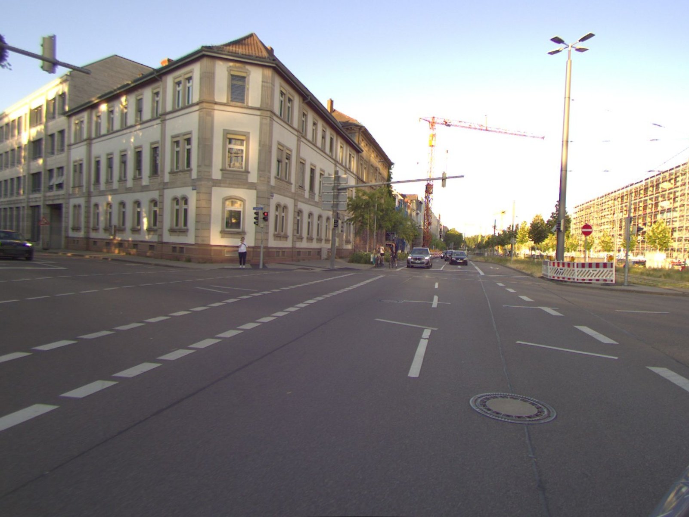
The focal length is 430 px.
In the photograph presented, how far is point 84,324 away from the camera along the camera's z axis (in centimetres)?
749

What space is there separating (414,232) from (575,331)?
66.6 m

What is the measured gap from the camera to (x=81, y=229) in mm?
38474

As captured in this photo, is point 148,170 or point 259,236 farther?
point 148,170

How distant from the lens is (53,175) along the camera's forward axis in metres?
43.4

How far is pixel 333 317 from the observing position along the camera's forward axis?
871cm

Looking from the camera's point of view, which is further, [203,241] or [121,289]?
[203,241]

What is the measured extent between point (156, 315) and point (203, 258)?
59.5 ft

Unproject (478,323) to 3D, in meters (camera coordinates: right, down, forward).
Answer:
(2.63, 1.22, 8.31)

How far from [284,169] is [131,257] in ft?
39.4

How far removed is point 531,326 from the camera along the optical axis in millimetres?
8125

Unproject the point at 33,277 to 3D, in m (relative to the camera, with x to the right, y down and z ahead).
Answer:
(-9.94, 0.58, 14.06)

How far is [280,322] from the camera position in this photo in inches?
321

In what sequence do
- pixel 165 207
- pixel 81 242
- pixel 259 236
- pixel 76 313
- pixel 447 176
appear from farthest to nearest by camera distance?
pixel 81 242
pixel 165 207
pixel 259 236
pixel 447 176
pixel 76 313

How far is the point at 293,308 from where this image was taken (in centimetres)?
970

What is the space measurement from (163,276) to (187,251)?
1084cm

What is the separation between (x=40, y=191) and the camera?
45131 mm

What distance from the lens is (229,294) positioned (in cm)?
1161

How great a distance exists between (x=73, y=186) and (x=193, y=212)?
808 inches

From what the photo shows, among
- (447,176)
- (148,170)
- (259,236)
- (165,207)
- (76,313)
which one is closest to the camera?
(76,313)

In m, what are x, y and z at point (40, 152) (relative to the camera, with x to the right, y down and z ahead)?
(-32.74, -11.05, 47.17)

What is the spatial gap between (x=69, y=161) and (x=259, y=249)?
25627 mm

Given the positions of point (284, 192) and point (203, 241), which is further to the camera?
point (284, 192)
